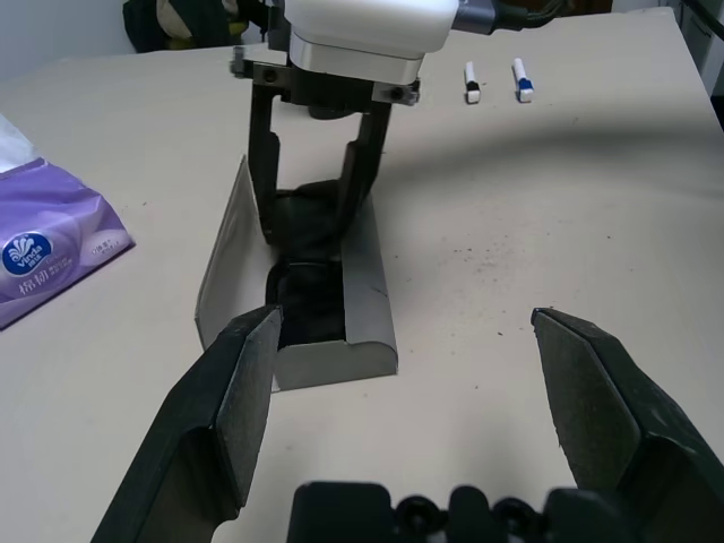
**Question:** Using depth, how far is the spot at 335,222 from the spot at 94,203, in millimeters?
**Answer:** About 171 mm.

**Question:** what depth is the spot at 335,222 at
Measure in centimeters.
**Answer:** It's about 25.0 cm away.

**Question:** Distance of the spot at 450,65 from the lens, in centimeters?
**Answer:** 52.9 cm.

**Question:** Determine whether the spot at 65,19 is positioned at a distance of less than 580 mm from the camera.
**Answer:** no

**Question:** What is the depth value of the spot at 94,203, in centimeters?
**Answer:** Depth: 29.3 cm.

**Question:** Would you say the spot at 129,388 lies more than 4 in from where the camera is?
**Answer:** yes

